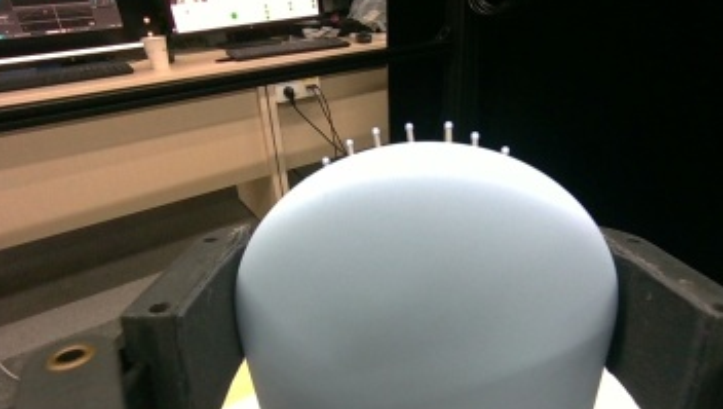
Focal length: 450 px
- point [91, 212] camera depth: 144.0 cm.
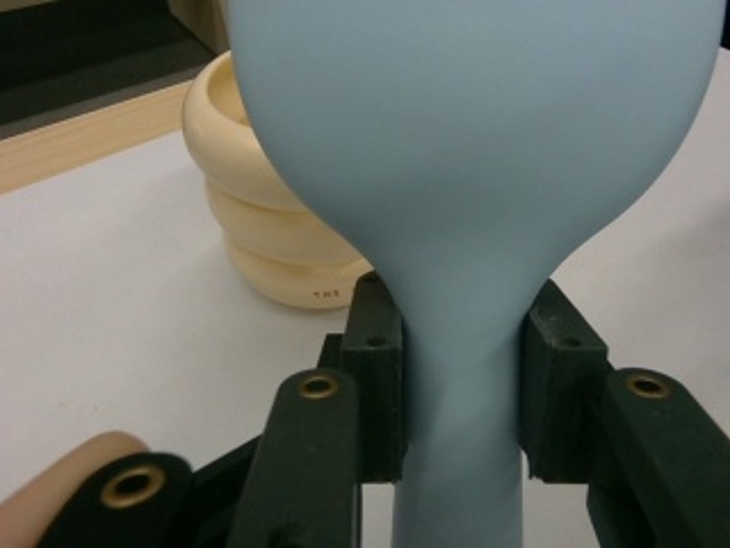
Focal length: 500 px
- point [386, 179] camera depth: 7.4 cm.
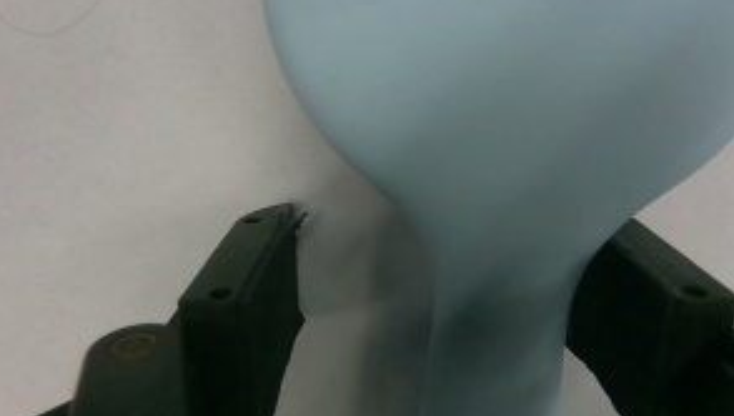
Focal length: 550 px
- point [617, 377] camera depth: 7.6 cm.
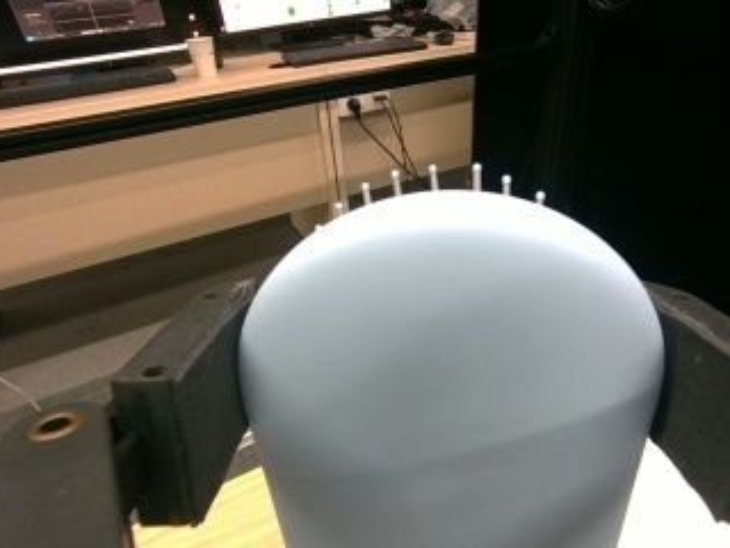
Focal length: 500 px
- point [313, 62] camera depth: 145.7 cm.
